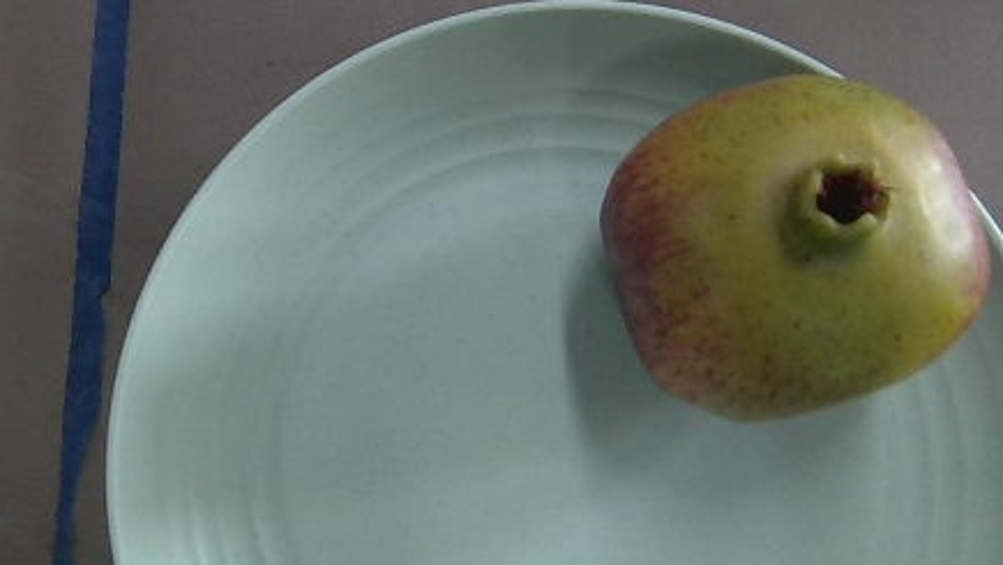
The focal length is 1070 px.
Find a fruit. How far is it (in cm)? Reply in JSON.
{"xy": [794, 236], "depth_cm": 21.1}
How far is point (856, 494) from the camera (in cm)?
26.8
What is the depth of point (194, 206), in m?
0.266
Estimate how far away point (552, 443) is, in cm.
27.7
